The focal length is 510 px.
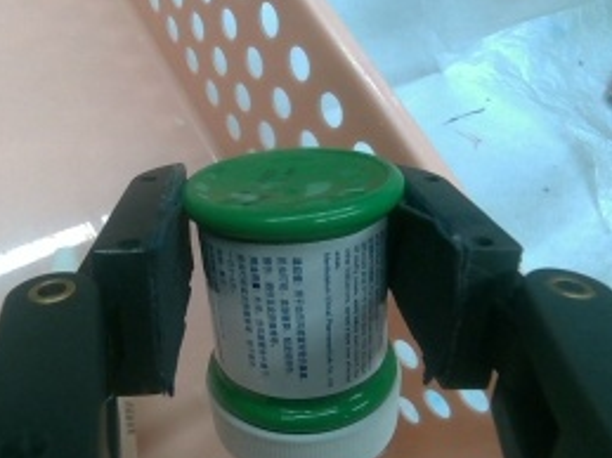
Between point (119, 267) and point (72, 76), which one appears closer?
point (119, 267)

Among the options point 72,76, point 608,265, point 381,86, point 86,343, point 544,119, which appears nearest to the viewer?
point 86,343

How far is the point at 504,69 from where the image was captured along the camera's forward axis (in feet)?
0.829

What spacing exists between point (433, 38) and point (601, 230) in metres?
0.113

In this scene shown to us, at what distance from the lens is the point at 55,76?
0.184 meters

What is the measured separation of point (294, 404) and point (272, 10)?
9.5 cm

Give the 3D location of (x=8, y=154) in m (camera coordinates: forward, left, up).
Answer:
(0.167, 0.102, 0.026)

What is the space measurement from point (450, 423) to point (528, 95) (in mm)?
174

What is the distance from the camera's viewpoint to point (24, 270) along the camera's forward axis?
0.155 meters

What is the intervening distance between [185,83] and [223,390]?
5.14 inches

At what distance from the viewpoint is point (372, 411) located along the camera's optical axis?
0.305ft

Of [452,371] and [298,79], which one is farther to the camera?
[298,79]

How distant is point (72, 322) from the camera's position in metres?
0.062

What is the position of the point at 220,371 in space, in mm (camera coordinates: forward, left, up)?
(97, 17, -27)

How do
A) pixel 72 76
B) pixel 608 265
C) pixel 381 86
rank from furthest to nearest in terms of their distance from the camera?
pixel 608 265
pixel 72 76
pixel 381 86

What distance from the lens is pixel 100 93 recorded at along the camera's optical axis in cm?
18.6

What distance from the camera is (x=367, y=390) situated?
0.308 feet

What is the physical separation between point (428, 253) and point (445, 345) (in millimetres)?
14

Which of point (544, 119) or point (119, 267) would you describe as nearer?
point (119, 267)

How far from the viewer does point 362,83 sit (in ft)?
0.380

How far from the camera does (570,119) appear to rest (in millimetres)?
251

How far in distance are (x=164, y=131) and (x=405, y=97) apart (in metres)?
0.106

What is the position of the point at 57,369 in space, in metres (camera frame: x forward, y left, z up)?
(0.054, 0.028, -0.016)
